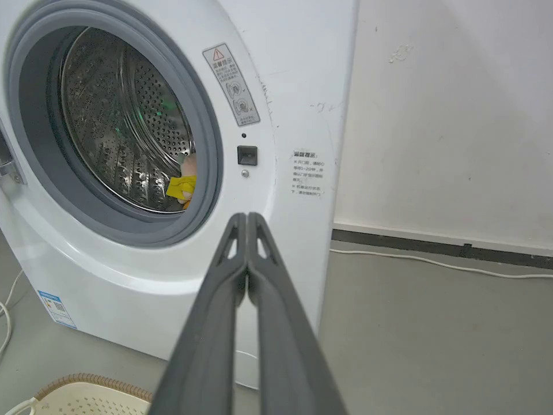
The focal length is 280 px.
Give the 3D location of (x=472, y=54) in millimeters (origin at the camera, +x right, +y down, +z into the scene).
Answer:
(358, -280, 583)

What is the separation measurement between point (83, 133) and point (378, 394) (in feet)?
2.389

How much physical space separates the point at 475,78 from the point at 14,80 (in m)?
0.769

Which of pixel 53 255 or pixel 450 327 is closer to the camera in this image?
pixel 53 255

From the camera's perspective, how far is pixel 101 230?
45.7 cm

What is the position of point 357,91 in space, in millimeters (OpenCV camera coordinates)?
(168, -240, 645)

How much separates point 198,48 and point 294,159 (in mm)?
151

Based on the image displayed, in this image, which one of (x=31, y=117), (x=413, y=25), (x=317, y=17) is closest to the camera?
(x=317, y=17)

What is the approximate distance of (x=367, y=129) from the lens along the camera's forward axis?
671mm

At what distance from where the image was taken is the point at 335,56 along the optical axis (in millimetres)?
269

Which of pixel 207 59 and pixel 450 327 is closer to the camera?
pixel 207 59

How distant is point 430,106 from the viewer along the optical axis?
63.2cm

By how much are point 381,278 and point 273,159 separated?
53.7 cm

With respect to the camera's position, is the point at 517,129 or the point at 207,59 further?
the point at 517,129

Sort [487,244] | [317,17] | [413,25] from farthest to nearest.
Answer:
[487,244]
[413,25]
[317,17]

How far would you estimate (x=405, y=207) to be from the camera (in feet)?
2.396

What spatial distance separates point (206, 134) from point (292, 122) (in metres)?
0.103

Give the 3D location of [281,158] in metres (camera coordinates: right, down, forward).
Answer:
(0.005, -0.050, 0.306)

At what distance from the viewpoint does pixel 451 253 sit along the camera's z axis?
0.757 m

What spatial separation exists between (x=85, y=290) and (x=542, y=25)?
93.0cm

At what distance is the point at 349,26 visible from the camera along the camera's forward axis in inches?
10.25

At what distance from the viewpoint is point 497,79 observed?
594mm

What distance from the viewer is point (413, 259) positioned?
776mm
